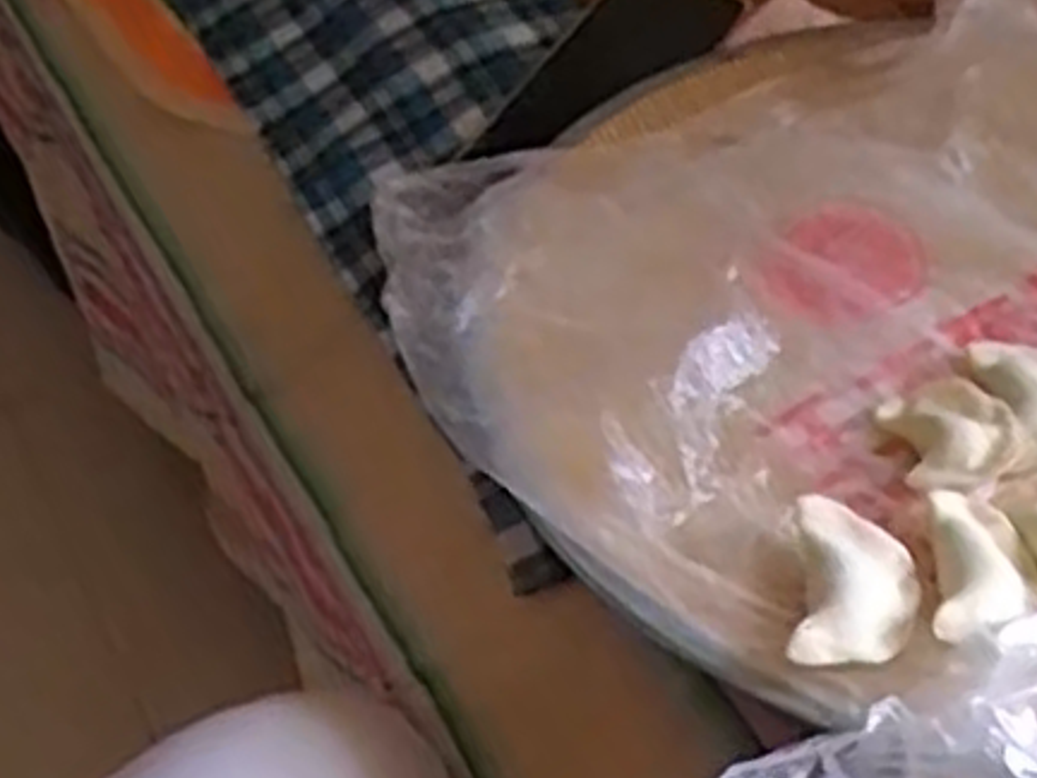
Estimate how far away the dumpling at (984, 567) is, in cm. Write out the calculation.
Edges: (952, 490), (958, 644)
Actual span ≈ 4.3 cm
Apparent span = sqrt((958 - 952)^2 + (644 - 490)^2) = 154 px
Focal length ≈ 1510 px
Depth = focal length * actual span / apparent span = 1510 * 4.3 / 154 = 42.2 cm
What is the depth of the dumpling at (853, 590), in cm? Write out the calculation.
Edges: (820, 494), (820, 667)
Actual span ≈ 4.8 cm
Apparent span = 667 - 494 = 173 px
Depth = focal length * actual span / apparent span = 1510 * 4.8 / 173 = 41.9 cm
